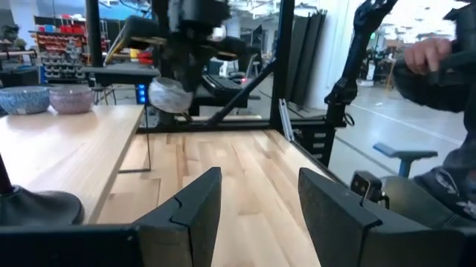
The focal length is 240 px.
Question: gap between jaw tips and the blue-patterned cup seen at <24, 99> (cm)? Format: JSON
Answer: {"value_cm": 41.0}

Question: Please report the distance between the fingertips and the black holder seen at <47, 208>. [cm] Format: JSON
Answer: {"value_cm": 14.6}

